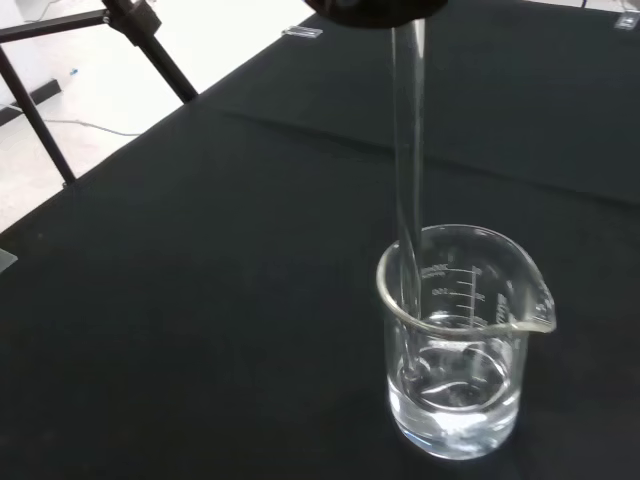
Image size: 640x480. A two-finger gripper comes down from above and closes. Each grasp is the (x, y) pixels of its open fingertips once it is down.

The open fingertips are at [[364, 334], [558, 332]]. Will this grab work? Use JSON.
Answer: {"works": true}

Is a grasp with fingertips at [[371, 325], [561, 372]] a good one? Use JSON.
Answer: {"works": true}

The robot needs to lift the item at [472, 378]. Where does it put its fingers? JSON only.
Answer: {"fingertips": [[363, 340], [558, 358]]}

